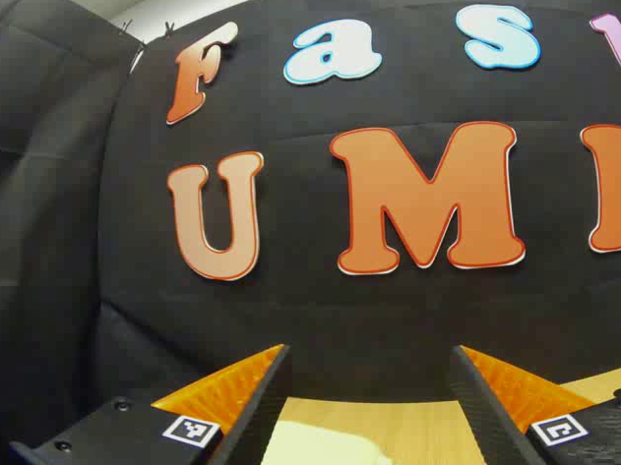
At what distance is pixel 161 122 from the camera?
2.814ft

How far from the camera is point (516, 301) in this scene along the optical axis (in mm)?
535

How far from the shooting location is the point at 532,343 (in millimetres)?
529

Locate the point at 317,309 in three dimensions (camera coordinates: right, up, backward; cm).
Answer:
(1.1, -18.4, -64.9)

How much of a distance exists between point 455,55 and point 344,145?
1.148 ft

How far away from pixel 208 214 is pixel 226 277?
17.6 centimetres

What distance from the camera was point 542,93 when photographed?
1.621 ft

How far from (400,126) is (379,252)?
0.29 metres

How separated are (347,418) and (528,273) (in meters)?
0.53

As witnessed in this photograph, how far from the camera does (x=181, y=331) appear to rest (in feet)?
2.55

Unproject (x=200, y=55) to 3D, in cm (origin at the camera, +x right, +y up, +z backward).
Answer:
(-38.7, 62.8, -82.3)

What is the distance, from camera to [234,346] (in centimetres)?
71.2

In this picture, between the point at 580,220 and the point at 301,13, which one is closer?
the point at 580,220

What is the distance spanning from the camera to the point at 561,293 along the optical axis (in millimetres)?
504

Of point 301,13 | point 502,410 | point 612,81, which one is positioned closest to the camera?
point 502,410

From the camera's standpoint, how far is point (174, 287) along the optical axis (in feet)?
2.66

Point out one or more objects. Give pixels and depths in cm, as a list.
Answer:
- table (430,441): 44.0 cm

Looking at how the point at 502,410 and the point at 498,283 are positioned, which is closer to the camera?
the point at 502,410
